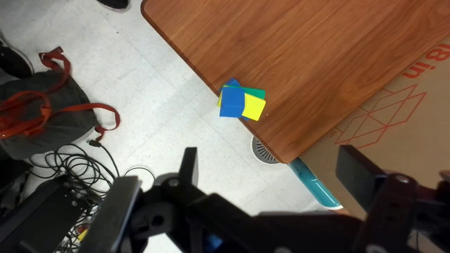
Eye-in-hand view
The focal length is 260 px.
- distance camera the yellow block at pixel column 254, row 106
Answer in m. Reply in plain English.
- I'd say 0.339 metres.
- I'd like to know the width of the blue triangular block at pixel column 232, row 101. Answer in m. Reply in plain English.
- Looks like 0.030 metres.
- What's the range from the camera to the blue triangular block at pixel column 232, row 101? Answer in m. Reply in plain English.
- Around 0.331 metres.
